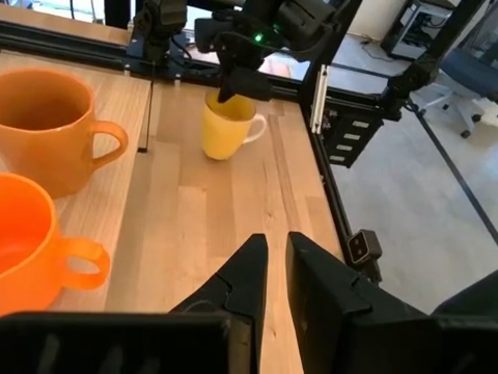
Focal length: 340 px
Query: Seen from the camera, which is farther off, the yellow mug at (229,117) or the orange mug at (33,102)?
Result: the yellow mug
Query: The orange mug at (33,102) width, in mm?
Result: approx. 97 mm
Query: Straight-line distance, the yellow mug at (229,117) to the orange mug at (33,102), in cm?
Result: approx. 36.1 cm
